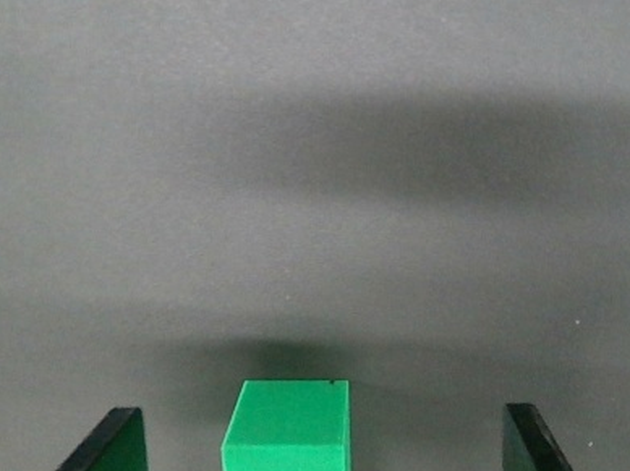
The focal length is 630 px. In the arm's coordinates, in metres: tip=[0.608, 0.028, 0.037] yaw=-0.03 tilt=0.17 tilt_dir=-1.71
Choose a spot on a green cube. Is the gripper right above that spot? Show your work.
Green cube: pixel (287, 439)
Where the gripper would land: (330, 420)
Gap right in the picture ≈ -0.012 m
Gap up in the picture ≈ -0.002 m
Picture right, in the arm's axes = (cos(yaw), sin(yaw)) = (cos(-0.03), sin(-0.03)) = (1.000, -0.030)
Picture up, in the arm's axes = (-sin(yaw), cos(yaw)) = (0.030, 1.000)
Move = gap right · picture right + gap up · picture up = -0.012 · (1.000, -0.030) + (-0.002) · (0.030, 1.000) = (-0.012, -0.002) m
Goal = tip + move = (0.608, 0.028) + (-0.012, -0.002) = (0.596, 0.026) m
Distance to move = √((-0.012)² + (-0.002)²) = 0.012 m
Lined up (within 0.02 m)? 0.012 < 0.02, so yes
